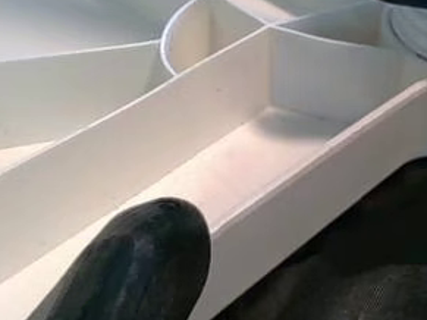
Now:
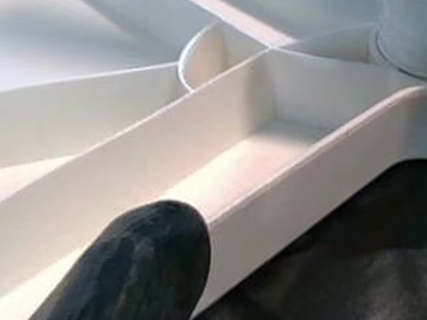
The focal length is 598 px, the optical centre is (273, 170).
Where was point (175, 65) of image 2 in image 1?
[156, 43]
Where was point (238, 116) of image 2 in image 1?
[229, 105]
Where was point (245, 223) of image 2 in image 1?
[239, 240]
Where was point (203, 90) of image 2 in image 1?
[189, 74]
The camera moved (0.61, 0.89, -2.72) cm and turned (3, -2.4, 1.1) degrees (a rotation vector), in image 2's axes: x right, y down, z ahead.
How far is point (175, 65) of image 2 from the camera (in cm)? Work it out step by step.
Same point in image 1: (156, 43)
Lens distortion: small
Corrected for the turn = (156, 43) rotated by (-3, 2.4, -1.1) degrees = (181, 78)
Disparity in y = 78 - 65 = 13 px
Pixels from centre = 78 - 170 = -92 px
Depth = (focal length × move down - pixels from centre × move ahead) / disparity = (598 × 0.89 - (-92) × (-2.72)) / 13 = (532.22 - 250.24) / 13 = 281.98 / 13 = 21.7 cm
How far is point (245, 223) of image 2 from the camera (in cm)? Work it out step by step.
Same point in image 1: (239, 240)
Lens distortion: small
Corrected for the turn = (239, 240) rotated by (-3, 2.4, -1.1) degrees = (266, 272)
Disparity in y = 272 - 223 = 49 px
Pixels from centre = 272 - 170 = 102 px
Depth = (focal length × move down - pixels from centre × move ahead) / disparity = (598 × 0.89 - 102 × (-2.72)) / 49 = (532.22 - (-277.44)) / 49 = 809.66 / 49 = 16.5 cm
